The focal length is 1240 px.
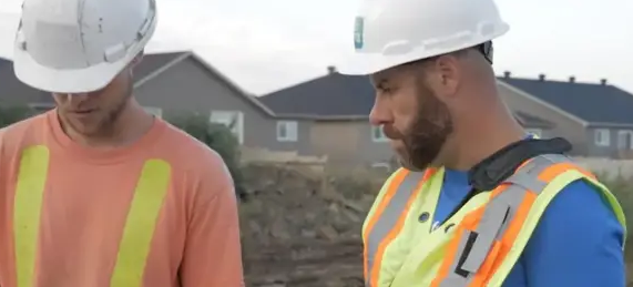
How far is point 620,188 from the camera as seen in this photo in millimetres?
22057

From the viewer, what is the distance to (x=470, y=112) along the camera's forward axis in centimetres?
253

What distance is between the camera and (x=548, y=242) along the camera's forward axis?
232 cm

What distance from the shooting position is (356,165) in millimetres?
43417

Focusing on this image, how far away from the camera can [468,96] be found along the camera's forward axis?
2529mm

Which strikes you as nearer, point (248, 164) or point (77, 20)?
point (77, 20)

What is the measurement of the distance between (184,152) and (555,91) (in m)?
61.6

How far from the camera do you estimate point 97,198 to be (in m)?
2.90

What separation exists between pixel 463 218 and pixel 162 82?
42.5 m

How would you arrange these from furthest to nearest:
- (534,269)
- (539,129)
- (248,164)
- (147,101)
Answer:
1. (539,129)
2. (147,101)
3. (248,164)
4. (534,269)

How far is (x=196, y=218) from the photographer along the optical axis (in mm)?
2942

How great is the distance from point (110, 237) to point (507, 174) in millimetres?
966

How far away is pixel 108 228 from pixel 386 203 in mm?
652

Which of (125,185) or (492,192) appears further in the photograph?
(125,185)

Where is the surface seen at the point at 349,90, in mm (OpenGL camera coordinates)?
(1520, 2436, -56751)

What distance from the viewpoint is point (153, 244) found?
2.88 meters

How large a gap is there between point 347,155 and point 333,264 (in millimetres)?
36132

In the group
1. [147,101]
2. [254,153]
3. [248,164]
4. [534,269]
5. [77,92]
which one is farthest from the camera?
[147,101]

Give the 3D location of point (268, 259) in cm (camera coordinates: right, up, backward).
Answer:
(-68, -167, -1764)

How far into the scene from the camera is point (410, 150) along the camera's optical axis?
101 inches

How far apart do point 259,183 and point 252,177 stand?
16.2 inches

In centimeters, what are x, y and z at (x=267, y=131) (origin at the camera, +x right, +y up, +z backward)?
(-193, 48, -4880)

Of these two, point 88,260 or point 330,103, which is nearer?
point 88,260
